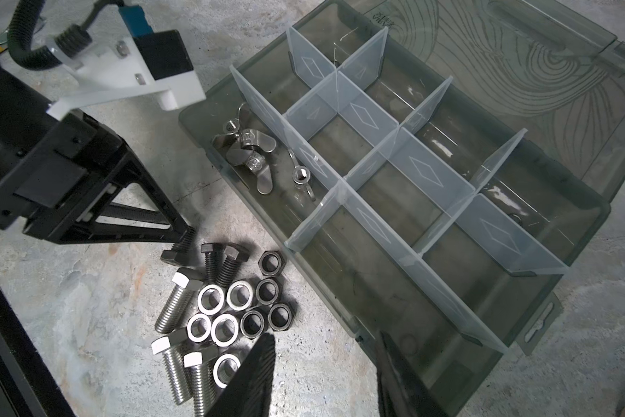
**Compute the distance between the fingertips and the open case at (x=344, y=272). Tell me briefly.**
Looks like 4.8 inches.

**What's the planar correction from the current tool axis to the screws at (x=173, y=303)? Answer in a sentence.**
It's 4.9 inches to the left and 2.8 inches down in the gripper's frame.

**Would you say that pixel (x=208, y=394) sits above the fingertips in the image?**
No.

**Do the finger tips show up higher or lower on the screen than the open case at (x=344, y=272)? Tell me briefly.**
The finger tips are lower in the picture.

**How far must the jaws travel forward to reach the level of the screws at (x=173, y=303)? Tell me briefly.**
About 3.4 inches along the axis.

